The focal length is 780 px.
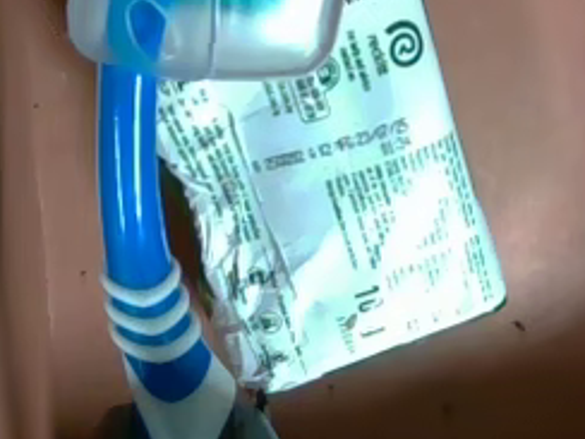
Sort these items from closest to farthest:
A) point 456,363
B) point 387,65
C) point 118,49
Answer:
point 118,49
point 387,65
point 456,363

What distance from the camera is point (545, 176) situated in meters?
0.181

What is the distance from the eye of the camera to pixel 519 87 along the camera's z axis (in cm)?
17.1

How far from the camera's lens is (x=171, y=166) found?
13.6 centimetres

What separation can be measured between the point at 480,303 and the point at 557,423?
7.2 centimetres

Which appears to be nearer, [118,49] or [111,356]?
[118,49]

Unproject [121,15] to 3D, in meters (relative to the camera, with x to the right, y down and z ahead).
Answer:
(-0.016, -0.019, 0.072)

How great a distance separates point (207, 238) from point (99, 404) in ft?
0.206

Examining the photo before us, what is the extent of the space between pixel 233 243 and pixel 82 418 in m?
0.069

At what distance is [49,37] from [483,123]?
0.093 metres

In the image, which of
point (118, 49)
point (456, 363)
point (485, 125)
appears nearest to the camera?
point (118, 49)

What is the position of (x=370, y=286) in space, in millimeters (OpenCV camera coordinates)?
(14, 12, 149)

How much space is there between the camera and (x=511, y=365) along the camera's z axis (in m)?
0.200

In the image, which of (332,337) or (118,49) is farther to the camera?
(332,337)

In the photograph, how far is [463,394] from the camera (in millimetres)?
201

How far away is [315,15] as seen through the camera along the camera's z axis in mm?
82

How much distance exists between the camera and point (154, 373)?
0.083 m

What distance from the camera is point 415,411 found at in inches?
7.89

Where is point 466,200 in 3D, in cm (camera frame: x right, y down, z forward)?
(3.1, -0.4, 14.5)

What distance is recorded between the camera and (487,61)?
0.167 metres

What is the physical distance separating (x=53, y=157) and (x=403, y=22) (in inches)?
2.93

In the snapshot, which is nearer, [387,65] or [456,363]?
[387,65]
